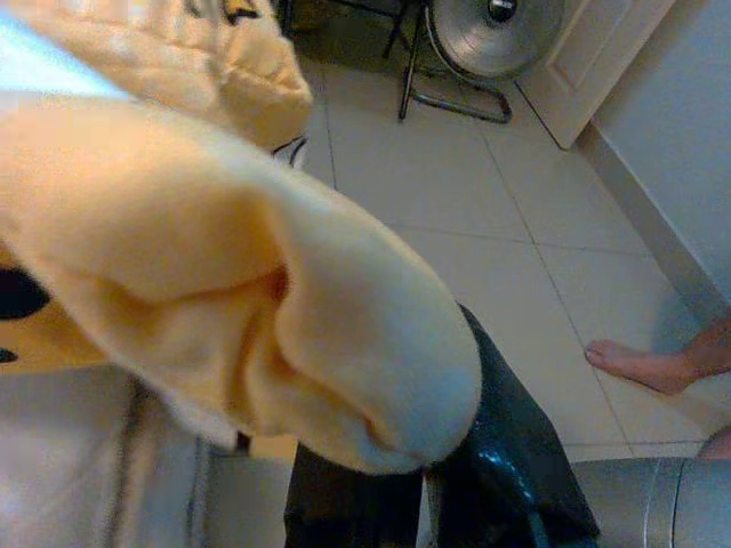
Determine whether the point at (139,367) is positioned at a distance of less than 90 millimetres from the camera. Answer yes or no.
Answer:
Yes.
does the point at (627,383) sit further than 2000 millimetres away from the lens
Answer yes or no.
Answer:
No.
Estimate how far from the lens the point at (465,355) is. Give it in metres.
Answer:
0.060
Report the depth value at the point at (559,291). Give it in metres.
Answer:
1.060
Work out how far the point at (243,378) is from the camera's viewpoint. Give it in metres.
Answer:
0.061
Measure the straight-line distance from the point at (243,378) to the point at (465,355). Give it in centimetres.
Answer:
2.9
